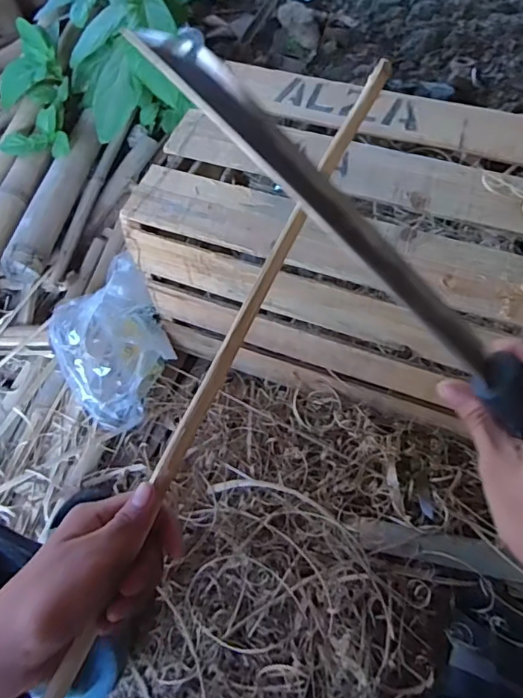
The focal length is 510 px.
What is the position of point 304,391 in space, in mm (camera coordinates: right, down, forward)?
(65, 61, 824)

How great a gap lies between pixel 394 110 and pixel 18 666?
2.362ft

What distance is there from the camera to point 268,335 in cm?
73.9

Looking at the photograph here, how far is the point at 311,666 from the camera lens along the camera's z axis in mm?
692

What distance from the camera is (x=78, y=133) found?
42.15 inches

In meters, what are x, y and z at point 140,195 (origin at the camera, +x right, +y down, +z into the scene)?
(-0.160, -0.202, 0.637)

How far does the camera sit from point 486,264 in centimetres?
57.2

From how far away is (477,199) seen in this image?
1.995 feet

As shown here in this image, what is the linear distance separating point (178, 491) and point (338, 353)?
332mm

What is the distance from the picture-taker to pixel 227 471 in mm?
840

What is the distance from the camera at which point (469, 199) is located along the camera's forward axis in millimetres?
609

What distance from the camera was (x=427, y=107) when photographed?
694 mm

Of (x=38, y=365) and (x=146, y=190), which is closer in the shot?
(x=146, y=190)

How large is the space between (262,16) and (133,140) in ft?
1.918

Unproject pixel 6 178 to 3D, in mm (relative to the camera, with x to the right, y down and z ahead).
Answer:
(-539, -361, 1006)

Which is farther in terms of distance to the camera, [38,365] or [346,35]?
[346,35]

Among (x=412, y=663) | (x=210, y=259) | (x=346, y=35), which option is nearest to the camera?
(x=210, y=259)

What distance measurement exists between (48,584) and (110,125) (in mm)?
949

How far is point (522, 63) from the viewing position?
1267mm

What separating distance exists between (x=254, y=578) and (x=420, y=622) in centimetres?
22.2

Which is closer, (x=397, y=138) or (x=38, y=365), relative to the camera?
(x=397, y=138)

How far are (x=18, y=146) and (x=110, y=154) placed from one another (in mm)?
197

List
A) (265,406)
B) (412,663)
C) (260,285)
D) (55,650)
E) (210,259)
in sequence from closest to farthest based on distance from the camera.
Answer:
(55,650) → (260,285) → (210,259) → (412,663) → (265,406)
